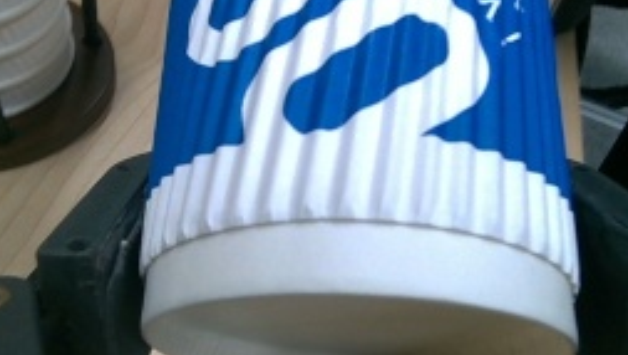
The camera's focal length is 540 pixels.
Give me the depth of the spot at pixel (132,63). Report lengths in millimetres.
256 millimetres.
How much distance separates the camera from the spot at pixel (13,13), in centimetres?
The depth is 17.7 centimetres.
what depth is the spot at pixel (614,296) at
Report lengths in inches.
Approximately 2.7 inches.
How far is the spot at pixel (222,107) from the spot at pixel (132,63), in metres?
The distance is about 0.216 metres.
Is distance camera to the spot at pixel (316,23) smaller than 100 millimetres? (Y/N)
Y
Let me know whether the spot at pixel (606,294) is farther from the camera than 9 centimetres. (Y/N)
N
